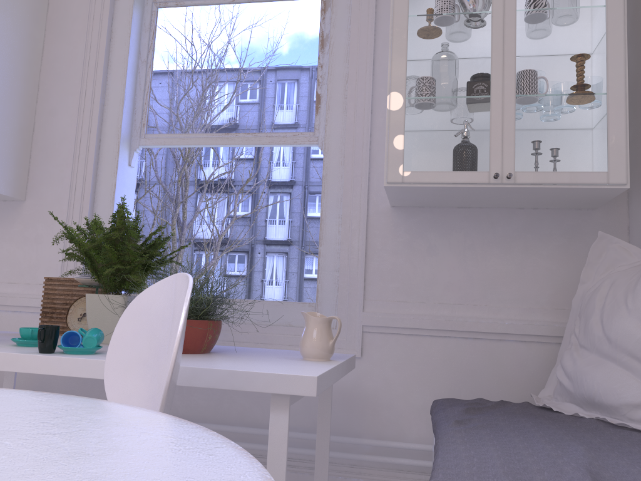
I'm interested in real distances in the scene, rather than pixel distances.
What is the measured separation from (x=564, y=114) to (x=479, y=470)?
1.33 meters

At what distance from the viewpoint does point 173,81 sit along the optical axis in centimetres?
284

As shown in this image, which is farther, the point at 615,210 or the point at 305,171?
the point at 305,171

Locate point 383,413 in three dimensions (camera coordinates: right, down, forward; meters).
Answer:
(0.26, 0.71, 2.29)

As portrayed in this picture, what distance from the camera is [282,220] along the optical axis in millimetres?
5978

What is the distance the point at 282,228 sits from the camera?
5.96 m

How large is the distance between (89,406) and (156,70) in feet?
7.93

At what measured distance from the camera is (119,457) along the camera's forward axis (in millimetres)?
541

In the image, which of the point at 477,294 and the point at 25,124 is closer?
the point at 477,294

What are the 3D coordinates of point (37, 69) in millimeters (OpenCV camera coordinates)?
(-1429, -863, 2807)

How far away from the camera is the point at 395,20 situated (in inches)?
82.0

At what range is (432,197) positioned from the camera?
2175 millimetres

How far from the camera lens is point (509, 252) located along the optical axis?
2279 mm

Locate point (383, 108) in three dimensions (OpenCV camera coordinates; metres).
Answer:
(0.28, -0.58, 2.46)

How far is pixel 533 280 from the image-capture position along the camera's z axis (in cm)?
225

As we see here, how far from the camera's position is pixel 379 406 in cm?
230

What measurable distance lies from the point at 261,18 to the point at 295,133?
64 centimetres

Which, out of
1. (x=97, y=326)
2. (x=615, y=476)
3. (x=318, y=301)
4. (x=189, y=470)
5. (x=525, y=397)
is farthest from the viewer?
(x=318, y=301)

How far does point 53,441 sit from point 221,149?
5.82 metres

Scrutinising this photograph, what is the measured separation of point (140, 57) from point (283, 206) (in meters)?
3.22

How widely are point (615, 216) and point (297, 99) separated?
1500mm

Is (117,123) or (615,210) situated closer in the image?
(615,210)

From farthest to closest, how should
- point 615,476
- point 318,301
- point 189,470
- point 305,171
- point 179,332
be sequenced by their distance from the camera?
point 305,171 → point 318,301 → point 615,476 → point 179,332 → point 189,470
